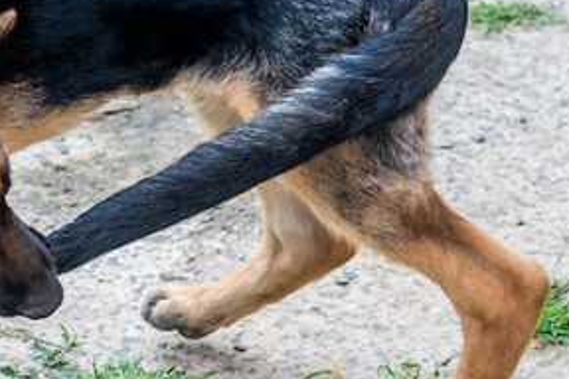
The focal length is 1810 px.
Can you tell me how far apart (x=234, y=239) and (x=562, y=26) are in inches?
61.9

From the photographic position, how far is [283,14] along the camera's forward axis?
3.89 meters

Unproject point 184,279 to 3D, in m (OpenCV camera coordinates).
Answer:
(-0.27, 0.24, 4.87)

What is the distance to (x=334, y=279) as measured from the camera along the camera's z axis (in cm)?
490

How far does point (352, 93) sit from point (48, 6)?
72cm

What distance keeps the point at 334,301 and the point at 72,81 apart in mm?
1132

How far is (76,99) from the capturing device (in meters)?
4.07

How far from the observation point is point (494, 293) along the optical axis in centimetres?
404

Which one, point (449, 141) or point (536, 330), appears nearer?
point (536, 330)

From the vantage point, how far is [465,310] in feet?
13.3

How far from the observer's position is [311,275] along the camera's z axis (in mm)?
4489

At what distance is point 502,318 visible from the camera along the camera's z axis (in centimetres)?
406

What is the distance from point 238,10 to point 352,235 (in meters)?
0.55

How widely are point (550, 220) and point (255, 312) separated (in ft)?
2.99

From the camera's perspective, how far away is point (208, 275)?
4884mm

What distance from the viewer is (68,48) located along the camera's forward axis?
396 cm

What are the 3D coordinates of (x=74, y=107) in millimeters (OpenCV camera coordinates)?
(-477, -186, 4096)

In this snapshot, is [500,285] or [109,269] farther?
[109,269]

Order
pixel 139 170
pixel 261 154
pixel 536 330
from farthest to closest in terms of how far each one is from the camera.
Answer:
pixel 139 170 > pixel 536 330 > pixel 261 154

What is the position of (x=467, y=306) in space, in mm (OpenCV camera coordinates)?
(404, 261, 4046)

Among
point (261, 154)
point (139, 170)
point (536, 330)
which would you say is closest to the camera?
point (261, 154)

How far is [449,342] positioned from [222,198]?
47.8 inches

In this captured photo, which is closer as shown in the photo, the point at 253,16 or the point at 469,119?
the point at 253,16
